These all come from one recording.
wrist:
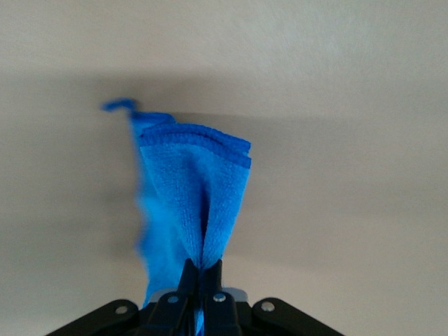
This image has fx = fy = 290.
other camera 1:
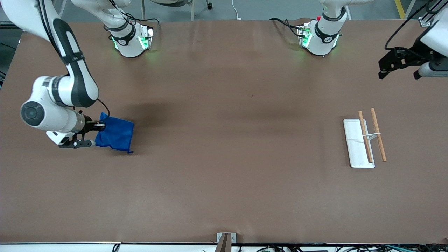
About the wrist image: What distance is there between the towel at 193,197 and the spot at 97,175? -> 5.6in.
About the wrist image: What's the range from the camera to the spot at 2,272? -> 12.0in.
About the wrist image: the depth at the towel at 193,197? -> 6.6in.
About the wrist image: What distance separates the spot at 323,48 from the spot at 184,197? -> 6.6in.
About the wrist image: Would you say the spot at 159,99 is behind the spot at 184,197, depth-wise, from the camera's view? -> Yes.
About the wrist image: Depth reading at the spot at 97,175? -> 10.6in.
